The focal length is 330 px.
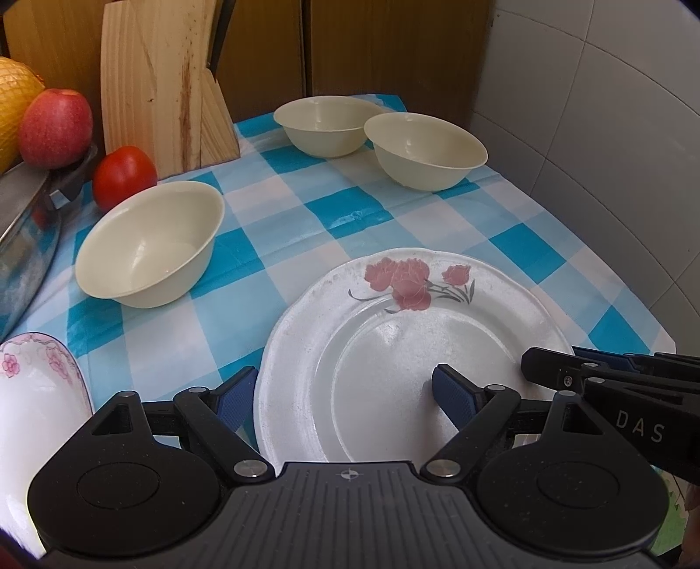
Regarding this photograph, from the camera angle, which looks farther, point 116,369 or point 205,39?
point 205,39

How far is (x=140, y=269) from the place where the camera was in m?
0.21

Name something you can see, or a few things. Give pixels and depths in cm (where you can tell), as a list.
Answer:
- tomato (125,175): 23.2 cm
- apple (55,127)

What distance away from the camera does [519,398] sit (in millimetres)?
91

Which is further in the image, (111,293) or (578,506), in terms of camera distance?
(111,293)

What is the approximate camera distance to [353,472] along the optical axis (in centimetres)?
6.1

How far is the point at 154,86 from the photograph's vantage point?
223 mm

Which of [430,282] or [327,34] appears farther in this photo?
[327,34]

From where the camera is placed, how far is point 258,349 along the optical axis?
18.4 cm

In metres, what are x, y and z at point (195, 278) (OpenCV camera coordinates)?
(-0.099, -0.012, 0.194)

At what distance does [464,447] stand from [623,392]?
6.3 cm

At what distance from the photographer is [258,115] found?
39.3 cm

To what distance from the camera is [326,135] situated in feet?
0.92

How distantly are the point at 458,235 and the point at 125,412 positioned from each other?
9.74 inches

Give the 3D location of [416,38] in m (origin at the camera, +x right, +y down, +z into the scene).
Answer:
(0.108, -0.411, 0.394)

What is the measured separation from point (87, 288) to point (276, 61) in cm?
36.5

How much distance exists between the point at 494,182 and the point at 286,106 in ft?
0.79

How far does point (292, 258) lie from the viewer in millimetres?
229
